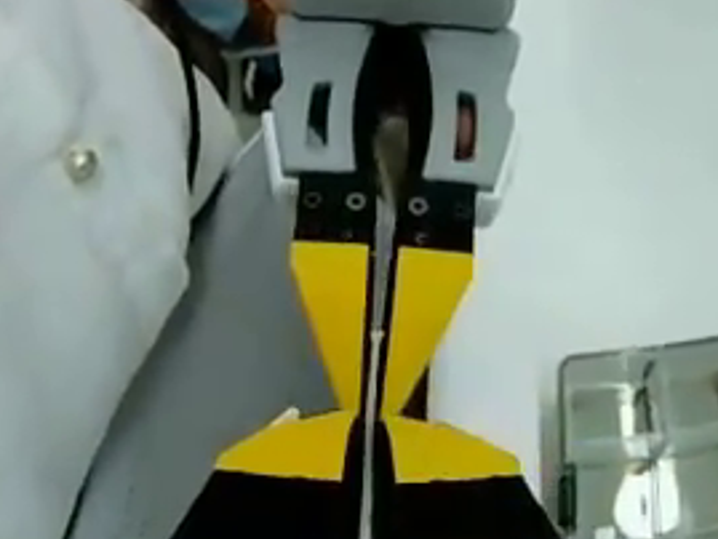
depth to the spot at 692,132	397 mm
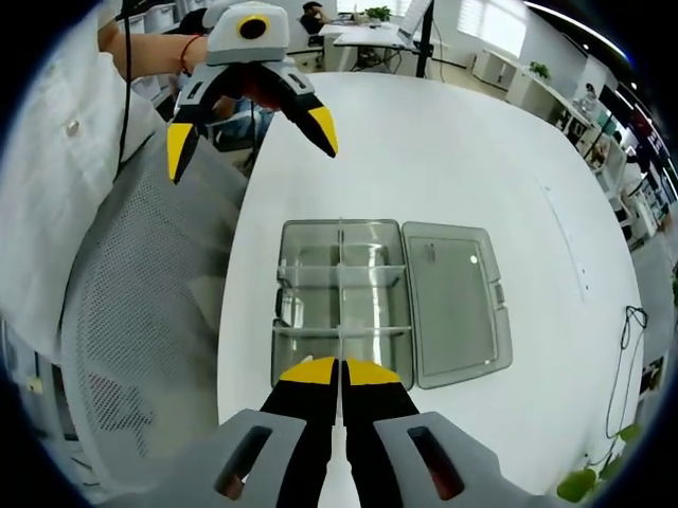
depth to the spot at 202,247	245 mm
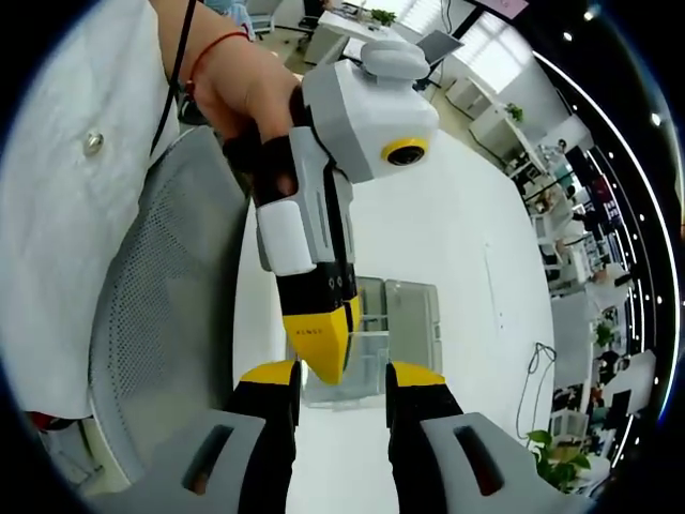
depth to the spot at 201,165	200 mm
